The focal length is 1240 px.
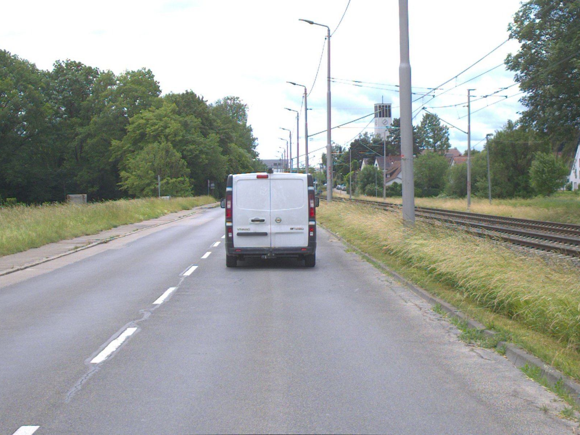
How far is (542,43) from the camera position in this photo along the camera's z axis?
6491cm

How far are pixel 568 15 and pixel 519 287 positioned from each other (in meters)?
57.4

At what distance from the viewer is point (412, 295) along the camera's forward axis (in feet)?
60.1

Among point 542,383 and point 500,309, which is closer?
point 542,383

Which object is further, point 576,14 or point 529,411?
point 576,14

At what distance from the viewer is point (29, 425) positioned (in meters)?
8.15

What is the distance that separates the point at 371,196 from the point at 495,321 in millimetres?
28064

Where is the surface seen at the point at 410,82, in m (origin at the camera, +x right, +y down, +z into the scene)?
(2.29, -2.54, 23.56)

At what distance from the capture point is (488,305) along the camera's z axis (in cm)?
1599

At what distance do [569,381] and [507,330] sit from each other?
3.18 metres

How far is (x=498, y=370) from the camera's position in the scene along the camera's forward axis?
10.8 metres

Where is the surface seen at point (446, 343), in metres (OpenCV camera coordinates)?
(1.59, 1.27, 12.68)

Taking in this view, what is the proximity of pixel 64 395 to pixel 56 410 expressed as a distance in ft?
2.33

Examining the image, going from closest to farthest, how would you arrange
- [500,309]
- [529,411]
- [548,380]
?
[529,411]
[548,380]
[500,309]

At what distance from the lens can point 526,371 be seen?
10701mm

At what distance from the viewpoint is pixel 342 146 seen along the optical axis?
5620 centimetres

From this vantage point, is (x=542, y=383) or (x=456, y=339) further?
(x=456, y=339)

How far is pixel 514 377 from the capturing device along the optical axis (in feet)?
33.8

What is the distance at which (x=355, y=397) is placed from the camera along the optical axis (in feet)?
30.7

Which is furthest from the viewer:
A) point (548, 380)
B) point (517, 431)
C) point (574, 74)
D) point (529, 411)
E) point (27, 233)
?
point (574, 74)

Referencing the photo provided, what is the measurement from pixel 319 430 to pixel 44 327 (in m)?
7.02

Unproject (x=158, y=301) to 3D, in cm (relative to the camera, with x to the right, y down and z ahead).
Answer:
(-183, 117, 1735)

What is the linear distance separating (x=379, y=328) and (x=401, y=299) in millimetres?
3418
